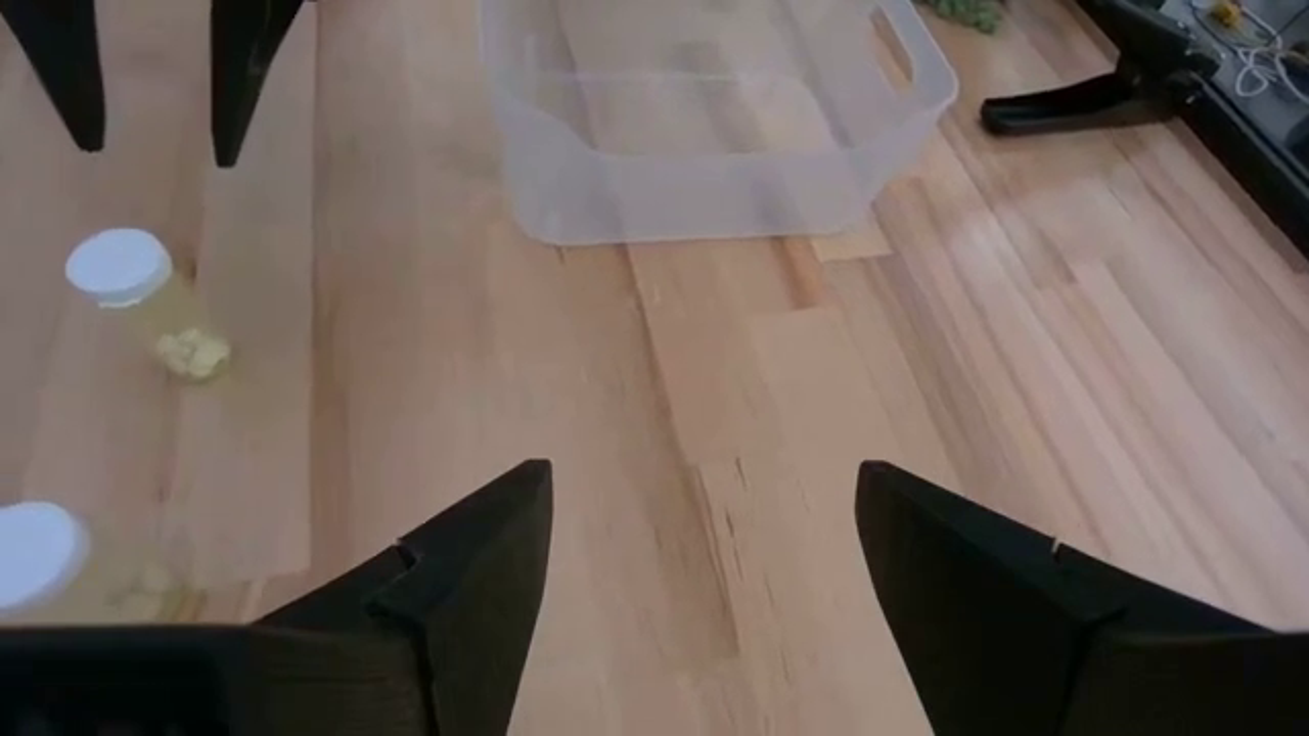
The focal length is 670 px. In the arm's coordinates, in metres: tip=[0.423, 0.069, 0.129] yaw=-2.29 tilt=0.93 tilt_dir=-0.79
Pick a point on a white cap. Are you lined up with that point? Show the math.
White cap: at (119, 264)
Spot straight below the gripper: (639, 643)
Offset right in the picture ≈ -0.172 m
Offset up in the picture ≈ 0.096 m
Picture right, in the arm's axes = (cos(yaw), sin(yaw)) = (cos(-2.29), sin(-2.29)) = (-0.659, -0.752)
Picture up, in the arm's axes = (-sin(yaw), cos(yaw)) = (0.752, -0.659)
Move = offset right · picture right + offset up · picture up = -0.172 · (-0.659, -0.752) + 0.096 · (0.752, -0.659) = (0.186, 0.066) m
Target = tip + move = (0.423, 0.069) + (0.186, 0.066) = (0.609, 0.135) m
Length of the move = √(0.186² + 0.066²) = 0.197 m
Lined up (within 0.02 m)? 0.197 ≥ 0.02, so no
